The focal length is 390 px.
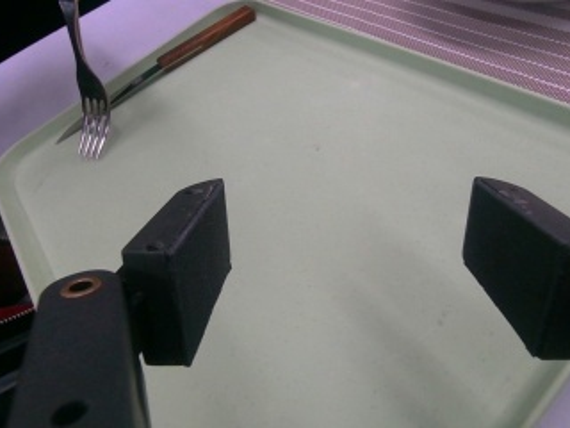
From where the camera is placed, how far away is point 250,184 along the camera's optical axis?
239 millimetres

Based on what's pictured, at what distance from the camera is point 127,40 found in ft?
1.377

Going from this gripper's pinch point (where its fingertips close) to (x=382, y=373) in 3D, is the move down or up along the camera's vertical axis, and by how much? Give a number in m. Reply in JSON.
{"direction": "down", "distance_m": 0.057}

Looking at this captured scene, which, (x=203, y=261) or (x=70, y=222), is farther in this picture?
(x=70, y=222)

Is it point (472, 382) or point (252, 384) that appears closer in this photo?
point (472, 382)

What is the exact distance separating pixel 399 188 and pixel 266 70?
0.162 metres

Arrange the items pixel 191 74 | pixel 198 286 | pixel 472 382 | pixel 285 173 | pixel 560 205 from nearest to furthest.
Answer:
pixel 198 286
pixel 472 382
pixel 560 205
pixel 285 173
pixel 191 74

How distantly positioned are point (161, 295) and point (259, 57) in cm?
28.3

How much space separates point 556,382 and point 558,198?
86 millimetres

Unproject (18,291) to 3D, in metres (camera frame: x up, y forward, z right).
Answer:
(-0.053, 0.282, -0.182)

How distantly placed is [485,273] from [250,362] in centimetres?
11.4

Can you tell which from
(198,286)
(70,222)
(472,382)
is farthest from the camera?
(70,222)

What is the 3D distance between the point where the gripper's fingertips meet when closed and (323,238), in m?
0.088

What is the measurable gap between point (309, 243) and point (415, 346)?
73 mm

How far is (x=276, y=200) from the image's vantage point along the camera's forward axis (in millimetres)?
224

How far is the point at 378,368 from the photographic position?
15.4 cm

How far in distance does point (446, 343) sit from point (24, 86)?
18.53 inches

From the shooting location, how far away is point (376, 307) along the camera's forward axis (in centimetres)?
16.8

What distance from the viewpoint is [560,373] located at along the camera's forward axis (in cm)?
12.7

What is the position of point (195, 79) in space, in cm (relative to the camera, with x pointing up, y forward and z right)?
(11.2, 33.0, -7.4)

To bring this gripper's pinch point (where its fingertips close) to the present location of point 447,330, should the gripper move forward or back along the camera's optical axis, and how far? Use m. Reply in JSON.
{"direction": "forward", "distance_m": 0.042}

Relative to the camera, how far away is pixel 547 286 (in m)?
0.073

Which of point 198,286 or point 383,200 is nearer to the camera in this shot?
point 198,286

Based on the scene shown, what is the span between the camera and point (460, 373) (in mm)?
142

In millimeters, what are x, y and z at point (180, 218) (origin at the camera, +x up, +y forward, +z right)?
(-1, 86, -22)

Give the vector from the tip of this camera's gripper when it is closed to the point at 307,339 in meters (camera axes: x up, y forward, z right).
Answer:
(-0.049, 0.060, -0.009)

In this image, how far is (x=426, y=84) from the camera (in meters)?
0.240
